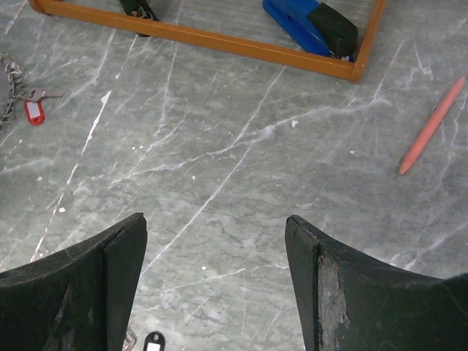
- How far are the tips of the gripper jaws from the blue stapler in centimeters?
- 29.5 cm
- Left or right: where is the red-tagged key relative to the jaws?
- left
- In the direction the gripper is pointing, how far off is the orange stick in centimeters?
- 19.3 cm
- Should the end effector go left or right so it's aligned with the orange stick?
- right
